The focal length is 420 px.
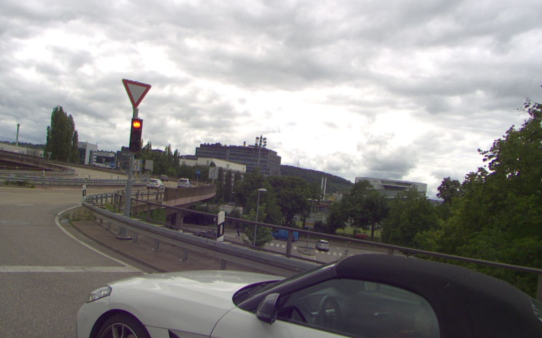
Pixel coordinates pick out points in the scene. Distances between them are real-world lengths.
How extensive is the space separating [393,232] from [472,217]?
40.1 meters

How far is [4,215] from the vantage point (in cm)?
1430

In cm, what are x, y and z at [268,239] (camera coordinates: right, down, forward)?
(-27, 646, 3967)

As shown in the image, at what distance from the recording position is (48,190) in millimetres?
34184

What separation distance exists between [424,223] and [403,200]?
9.00 metres

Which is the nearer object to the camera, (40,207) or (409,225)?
(40,207)

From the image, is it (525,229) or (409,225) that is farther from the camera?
(409,225)

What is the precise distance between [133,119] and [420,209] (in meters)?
47.3

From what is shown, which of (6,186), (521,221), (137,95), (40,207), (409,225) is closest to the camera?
(137,95)

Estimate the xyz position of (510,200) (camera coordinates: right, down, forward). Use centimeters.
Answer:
(839, 109, 1527)

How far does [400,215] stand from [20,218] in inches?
1904

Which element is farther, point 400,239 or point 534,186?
point 400,239

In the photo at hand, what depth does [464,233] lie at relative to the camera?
2455 centimetres

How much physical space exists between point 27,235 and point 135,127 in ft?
12.8

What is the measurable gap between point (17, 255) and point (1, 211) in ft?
31.7

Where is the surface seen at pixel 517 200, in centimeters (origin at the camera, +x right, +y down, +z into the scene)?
(847, 109, 1498)

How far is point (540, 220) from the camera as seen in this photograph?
13.8 metres

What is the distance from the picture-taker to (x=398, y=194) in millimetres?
62351

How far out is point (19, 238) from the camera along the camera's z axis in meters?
9.58

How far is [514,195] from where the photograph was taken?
14784mm

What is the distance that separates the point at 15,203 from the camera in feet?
65.1

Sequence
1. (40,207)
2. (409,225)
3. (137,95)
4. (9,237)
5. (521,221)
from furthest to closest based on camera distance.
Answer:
(409,225)
(40,207)
(521,221)
(137,95)
(9,237)

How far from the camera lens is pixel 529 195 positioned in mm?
16144
